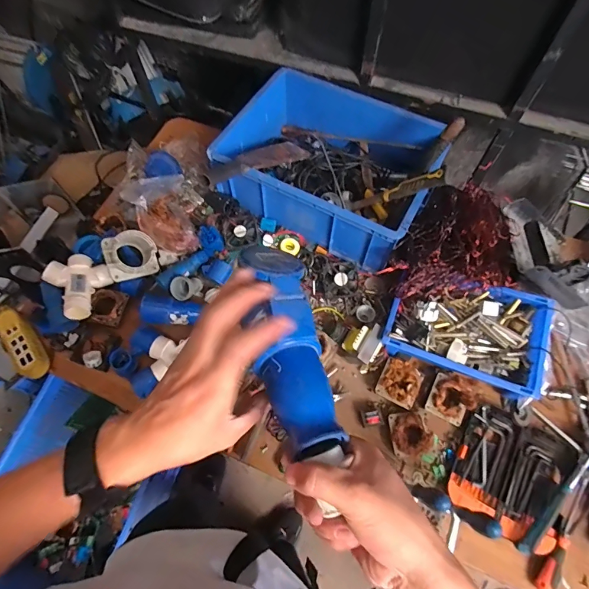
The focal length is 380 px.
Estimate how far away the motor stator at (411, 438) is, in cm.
76.2
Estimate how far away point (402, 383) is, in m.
0.767
